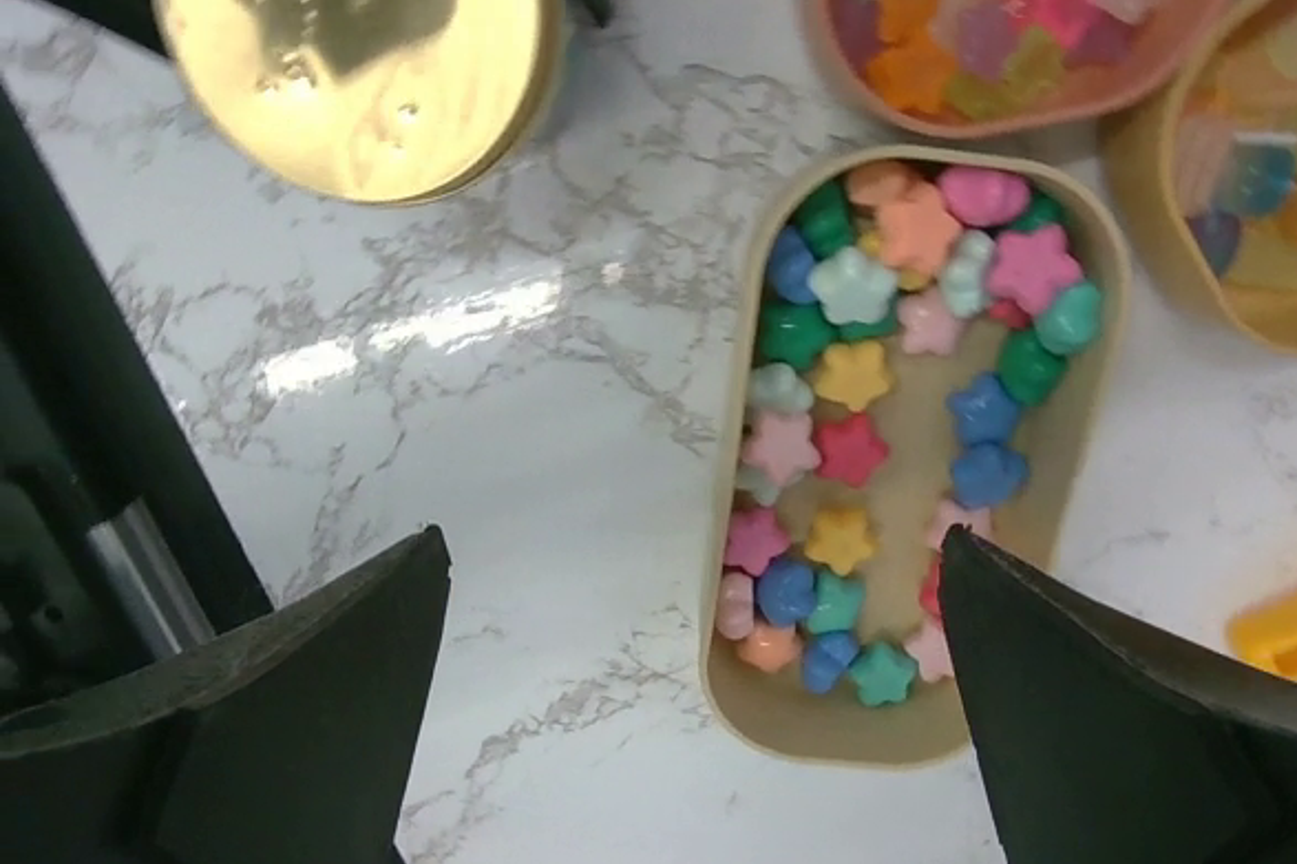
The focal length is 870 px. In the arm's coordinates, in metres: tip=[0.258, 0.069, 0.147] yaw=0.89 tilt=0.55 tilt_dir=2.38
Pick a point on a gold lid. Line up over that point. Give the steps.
Gold lid: pixel (370, 54)
Going straight down, the gripper lands at: (673, 377)
Offset right in the picture ≈ -0.064 m
Offset up in the picture ≈ 0.088 m
Picture right, in the arm's axes = (cos(yaw), sin(yaw)) = (cos(0.89), sin(0.89)) = (0.629, 0.777)
Picture up, in the arm's axes = (-sin(yaw), cos(yaw)) = (-0.777, 0.629)
Move = offset right × picture right + offset up × picture up = -0.064 × (0.629, 0.777) + 0.088 × (-0.777, 0.629) = (-0.109, 0.006) m
Target = tip + move = (0.258, 0.069) + (-0.109, 0.006) = (0.149, 0.075) m
Length of the move = √((-0.109)² + 0.006²) = 0.109 m
Lined up to begin with (within 0.02 m)? 0.109 ≥ 0.02, so no
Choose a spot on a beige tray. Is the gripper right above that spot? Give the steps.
Beige tray: pixel (792, 723)
Going straight down, the gripper lands at: (673, 377)
Offset right in the picture ≈ 0.038 m
Offset up in the picture ≈ -0.112 m
Picture right, in the arm's axes = (cos(yaw), sin(yaw)) = (cos(0.89), sin(0.89)) = (0.629, 0.777)
Picture up, in the arm's axes = (-sin(yaw), cos(yaw)) = (-0.777, 0.629)
Move = offset right × picture right + offset up × picture up = 0.038 × (0.629, 0.777) + (-0.112) × (-0.777, 0.629) = (0.111, -0.041) m
Target = tip + move = (0.258, 0.069) + (0.111, -0.041) = (0.369, 0.028) m
Length of the move = √(0.111² + (-0.041)²) = 0.118 m
Lined up (within 0.02 m)? 0.118 ≥ 0.02, so no
